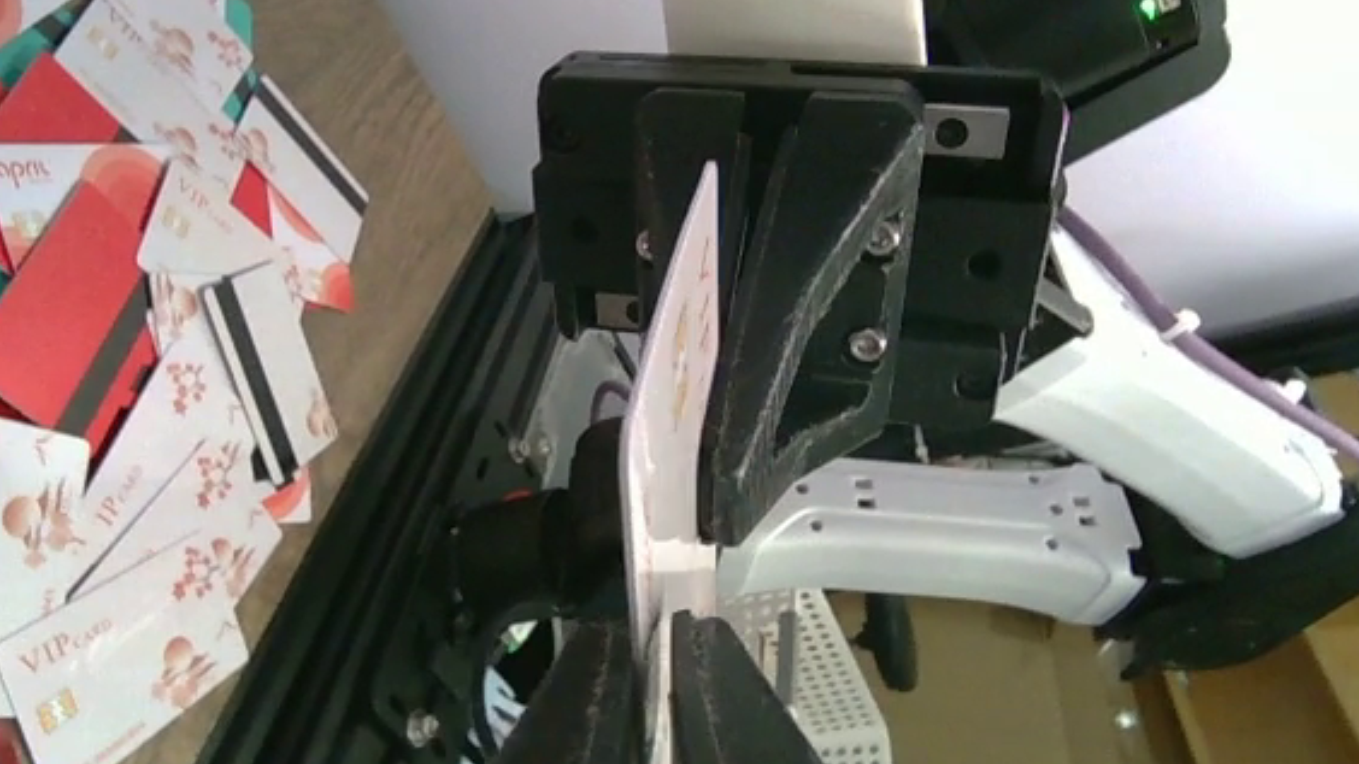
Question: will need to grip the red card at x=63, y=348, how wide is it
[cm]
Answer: 5.4cm

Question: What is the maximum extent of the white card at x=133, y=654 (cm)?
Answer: 8.2cm

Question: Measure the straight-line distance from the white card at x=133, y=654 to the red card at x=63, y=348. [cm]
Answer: 10.5cm

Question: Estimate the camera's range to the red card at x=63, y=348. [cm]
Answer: 31.4cm

